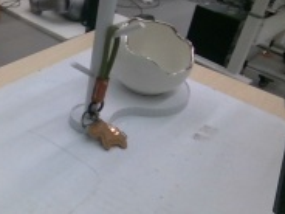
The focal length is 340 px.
<question>distance from camera to pixel (76, 132)? A rough figure will do.</question>
<answer>465 mm.</answer>
<question>depth of the keychain located at (104, 126)
A rough figure will do.</question>
<answer>459 mm.</answer>
<question>How far is the keychain located at (104, 126) located from pixel (102, 109)? A rough figure will do.</question>
<answer>50 mm.</answer>
<question>Now find how far pixel (76, 132) is from pixel (165, 65). A rough figure will do.</question>
<answer>208 mm.</answer>
<question>Estimate how far from the lens pixel (6, 22) is. A rough figure will do.</question>
<answer>2355 mm.</answer>
<question>Figure out whether pixel (102, 109) or pixel (165, 65) is nearer the camera.</question>
<answer>Pixel (102, 109).</answer>
<question>How do pixel (215, 182) and pixel (180, 37) compare, which is closer to the camera?</question>
<answer>Pixel (215, 182).</answer>
